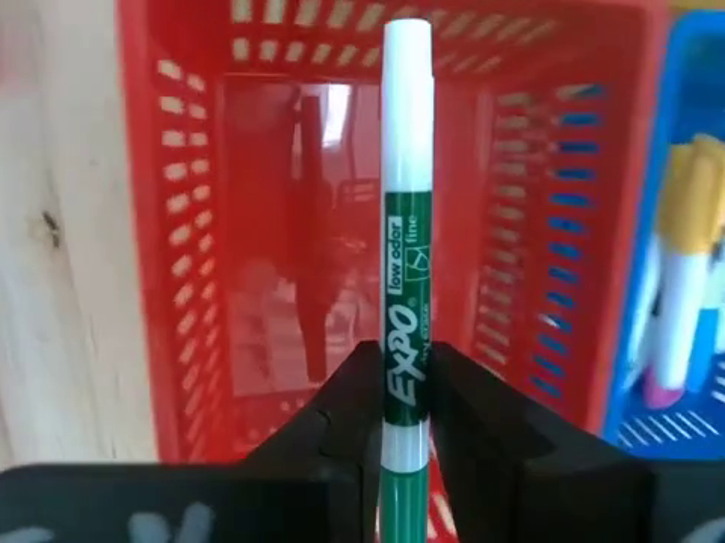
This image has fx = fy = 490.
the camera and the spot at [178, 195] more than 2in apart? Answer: Yes
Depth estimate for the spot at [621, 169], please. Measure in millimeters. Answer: 123mm
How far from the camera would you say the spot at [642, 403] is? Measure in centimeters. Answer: 19.5cm
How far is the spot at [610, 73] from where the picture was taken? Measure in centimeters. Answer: 12.2cm
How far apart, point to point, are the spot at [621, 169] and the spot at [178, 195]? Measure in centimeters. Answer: 10.7cm
